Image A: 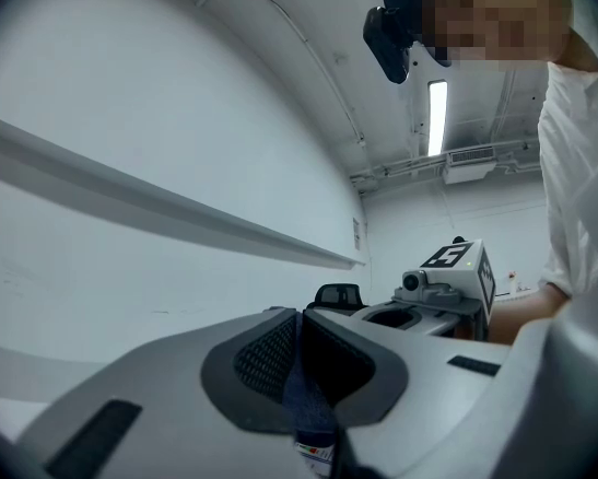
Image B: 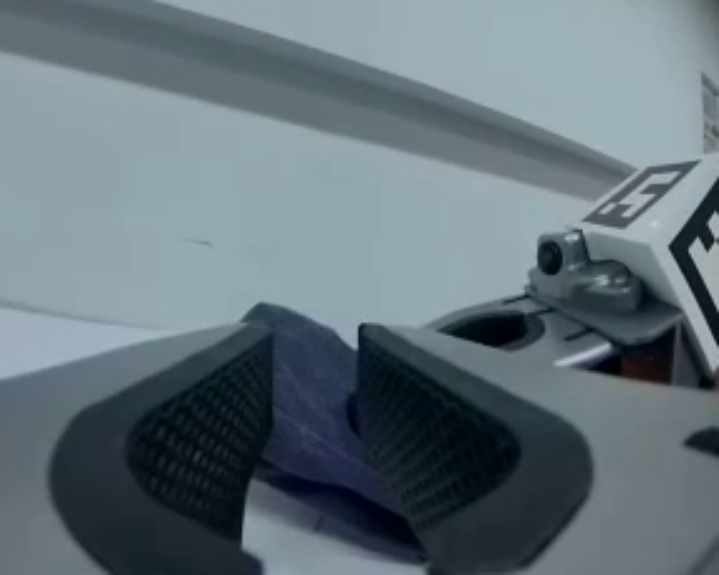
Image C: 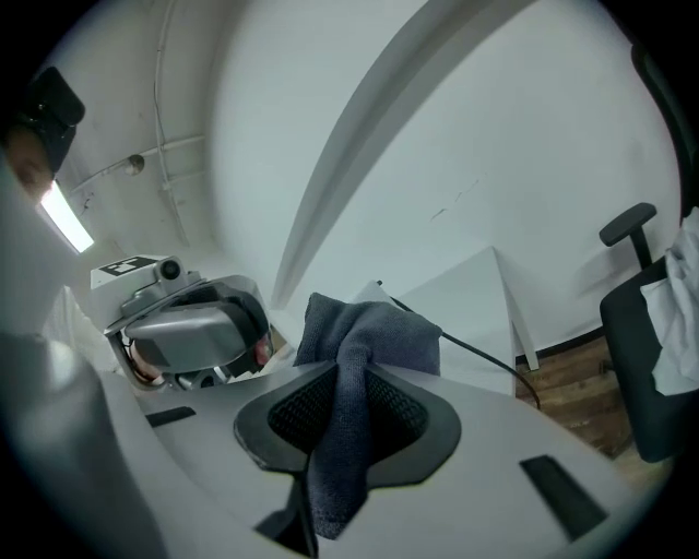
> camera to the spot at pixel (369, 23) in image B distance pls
About 0.75 m
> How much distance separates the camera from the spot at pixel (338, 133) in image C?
About 0.53 m
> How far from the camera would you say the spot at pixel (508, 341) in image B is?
About 0.20 m
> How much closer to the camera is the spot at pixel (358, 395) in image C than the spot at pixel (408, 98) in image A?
1.38 m
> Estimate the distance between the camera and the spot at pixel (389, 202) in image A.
About 3.17 m
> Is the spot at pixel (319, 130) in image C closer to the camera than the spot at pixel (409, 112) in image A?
Yes
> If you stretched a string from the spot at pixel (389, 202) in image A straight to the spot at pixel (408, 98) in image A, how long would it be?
About 2.04 m
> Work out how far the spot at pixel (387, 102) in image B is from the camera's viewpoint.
About 0.98 m
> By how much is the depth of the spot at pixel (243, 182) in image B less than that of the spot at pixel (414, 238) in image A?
1.87 m
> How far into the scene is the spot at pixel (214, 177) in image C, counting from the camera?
About 1.25 m
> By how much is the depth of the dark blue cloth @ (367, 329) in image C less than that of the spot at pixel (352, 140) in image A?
2.01 m
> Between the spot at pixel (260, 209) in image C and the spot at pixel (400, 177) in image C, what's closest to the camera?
The spot at pixel (400, 177) in image C
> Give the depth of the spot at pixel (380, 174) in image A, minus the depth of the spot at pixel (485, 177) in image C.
2.31 m
